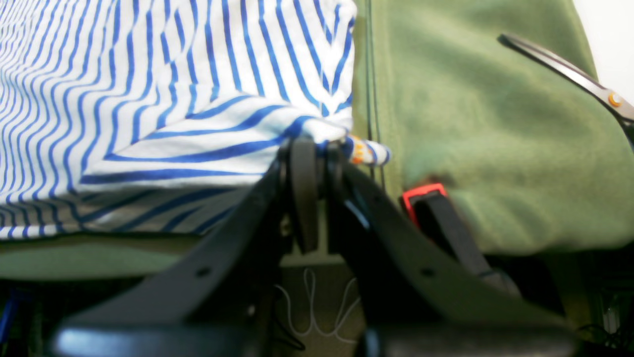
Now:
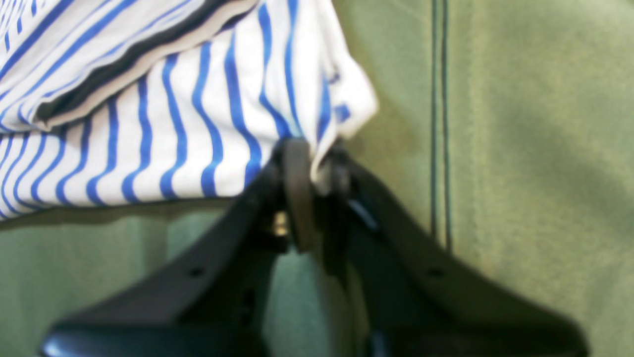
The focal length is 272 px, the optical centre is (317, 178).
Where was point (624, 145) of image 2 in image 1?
[444, 32]
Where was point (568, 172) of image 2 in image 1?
[423, 43]
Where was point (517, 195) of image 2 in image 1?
[402, 53]
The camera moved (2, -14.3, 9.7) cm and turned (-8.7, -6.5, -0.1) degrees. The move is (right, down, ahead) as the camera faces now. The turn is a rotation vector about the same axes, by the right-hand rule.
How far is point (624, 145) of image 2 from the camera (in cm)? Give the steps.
Same point in image 1: (444, 32)
Lens distortion: too large to triangulate
Depth by eye: about 9.7 cm
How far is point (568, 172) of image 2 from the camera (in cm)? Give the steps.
Same point in image 1: (423, 43)
Lens distortion: small
Without the rotation = (423, 43) rotated by (8.7, 6.5, 0.1) degrees = (474, -23)
Disparity in y = -23 - 172 = -195 px
Pixels from centre = -23 - 178 = -201 px
Depth = (focal length * move down - pixels from centre * move ahead) / disparity = (272 * (-14.3) - (-201) * 9.7) / (-195) = (-3889.6 - (-1949.7)) / (-195) = -1939.9 / (-195) = 9.9 cm
